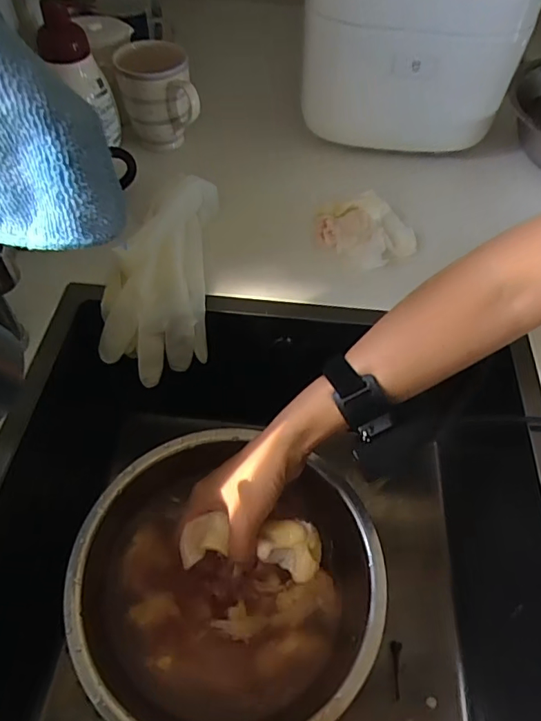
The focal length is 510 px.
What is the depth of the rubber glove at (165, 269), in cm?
51.2
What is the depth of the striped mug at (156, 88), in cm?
59.4
